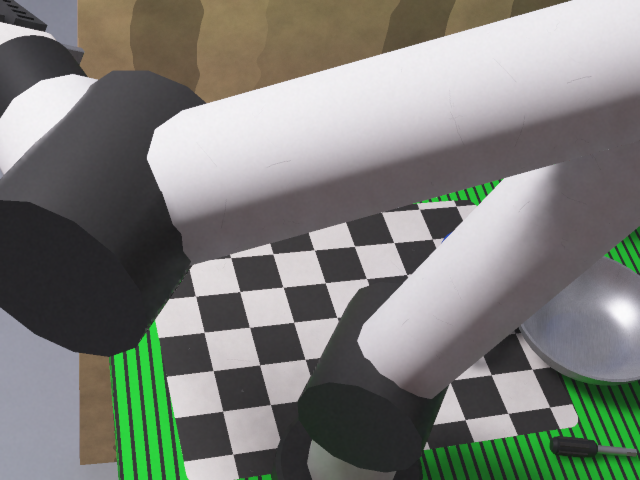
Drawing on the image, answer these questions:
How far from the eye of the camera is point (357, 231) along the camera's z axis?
3.649ft

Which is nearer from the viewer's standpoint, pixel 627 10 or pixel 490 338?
pixel 627 10

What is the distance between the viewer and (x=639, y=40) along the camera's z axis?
0.470m

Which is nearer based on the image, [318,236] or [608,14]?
[608,14]

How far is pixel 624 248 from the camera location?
116.3 centimetres

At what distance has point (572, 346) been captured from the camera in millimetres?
1050

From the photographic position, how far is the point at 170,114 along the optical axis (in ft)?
1.631

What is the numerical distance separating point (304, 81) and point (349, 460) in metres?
0.377

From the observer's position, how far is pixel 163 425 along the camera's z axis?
918 mm

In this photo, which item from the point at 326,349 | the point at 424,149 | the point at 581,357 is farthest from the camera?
the point at 581,357

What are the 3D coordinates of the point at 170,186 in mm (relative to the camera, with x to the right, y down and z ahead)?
(-67, -24, 474)

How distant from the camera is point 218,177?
0.474 meters

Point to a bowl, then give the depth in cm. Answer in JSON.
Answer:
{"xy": [591, 326], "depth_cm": 107.2}

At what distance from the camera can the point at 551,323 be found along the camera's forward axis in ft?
3.495

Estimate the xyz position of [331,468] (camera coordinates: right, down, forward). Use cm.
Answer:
(0.9, 18.0, 83.2)

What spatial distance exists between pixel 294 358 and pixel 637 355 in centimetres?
34.2

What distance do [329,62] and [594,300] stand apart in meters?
0.440

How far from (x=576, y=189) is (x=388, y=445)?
0.892 feet
